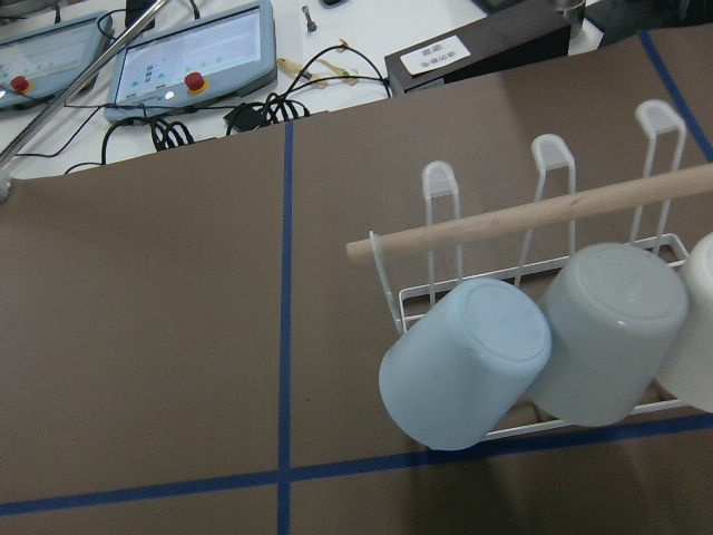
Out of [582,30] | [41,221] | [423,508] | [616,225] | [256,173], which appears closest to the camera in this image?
[423,508]

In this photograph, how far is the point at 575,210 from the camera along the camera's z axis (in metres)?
0.26

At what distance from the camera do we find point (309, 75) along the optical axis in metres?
0.81

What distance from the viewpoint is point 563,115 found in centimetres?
51.7

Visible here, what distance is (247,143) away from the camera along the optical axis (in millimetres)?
605

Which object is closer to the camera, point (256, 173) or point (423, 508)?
point (423, 508)

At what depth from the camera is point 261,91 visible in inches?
32.17

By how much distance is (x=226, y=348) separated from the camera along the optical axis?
46.5cm

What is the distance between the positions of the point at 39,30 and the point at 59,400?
92.5cm

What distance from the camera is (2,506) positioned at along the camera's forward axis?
17.05 inches

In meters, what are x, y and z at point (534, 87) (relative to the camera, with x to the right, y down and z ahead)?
(0.187, -0.190, 0.547)

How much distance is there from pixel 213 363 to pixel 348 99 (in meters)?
0.47

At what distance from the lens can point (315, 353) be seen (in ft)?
1.45

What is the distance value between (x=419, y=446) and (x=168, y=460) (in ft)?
0.67

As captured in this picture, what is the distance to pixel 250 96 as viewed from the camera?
818 mm

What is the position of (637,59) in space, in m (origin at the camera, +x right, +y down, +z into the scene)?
(0.290, -0.213, 0.531)

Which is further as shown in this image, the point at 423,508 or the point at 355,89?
the point at 355,89

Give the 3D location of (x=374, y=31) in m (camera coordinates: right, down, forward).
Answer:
(0.027, -0.380, 0.835)

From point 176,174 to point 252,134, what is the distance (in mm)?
101

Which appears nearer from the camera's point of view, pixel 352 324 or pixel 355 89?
pixel 352 324

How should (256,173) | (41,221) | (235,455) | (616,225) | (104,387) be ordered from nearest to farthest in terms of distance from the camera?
(235,455)
(616,225)
(104,387)
(256,173)
(41,221)

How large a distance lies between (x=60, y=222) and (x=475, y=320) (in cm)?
55.0

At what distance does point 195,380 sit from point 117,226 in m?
0.23
